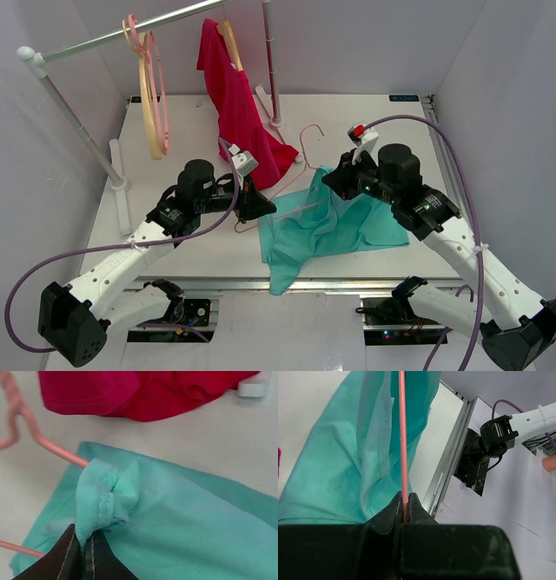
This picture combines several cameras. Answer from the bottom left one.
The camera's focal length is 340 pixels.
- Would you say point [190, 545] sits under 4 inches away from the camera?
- Nope.
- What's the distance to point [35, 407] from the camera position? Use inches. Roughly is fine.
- About 19 inches.
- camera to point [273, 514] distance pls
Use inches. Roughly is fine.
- About 15 inches.
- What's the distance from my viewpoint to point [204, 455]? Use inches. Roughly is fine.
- About 16 inches.
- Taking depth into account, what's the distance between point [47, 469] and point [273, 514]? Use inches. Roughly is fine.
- About 11 inches.
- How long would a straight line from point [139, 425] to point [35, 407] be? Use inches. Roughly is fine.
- About 6 inches.
